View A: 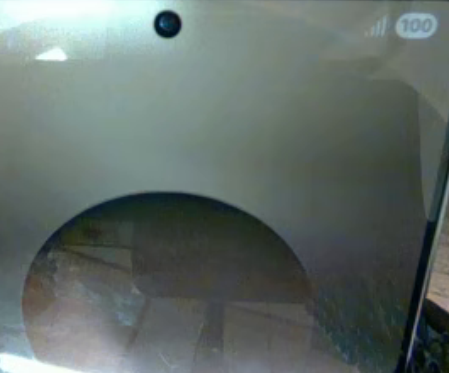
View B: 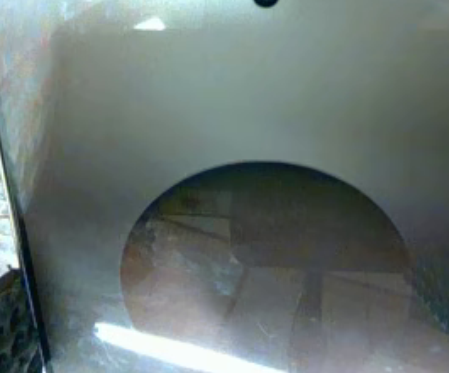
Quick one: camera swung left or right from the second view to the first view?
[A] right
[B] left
A
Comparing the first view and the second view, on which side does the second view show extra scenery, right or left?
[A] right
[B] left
B
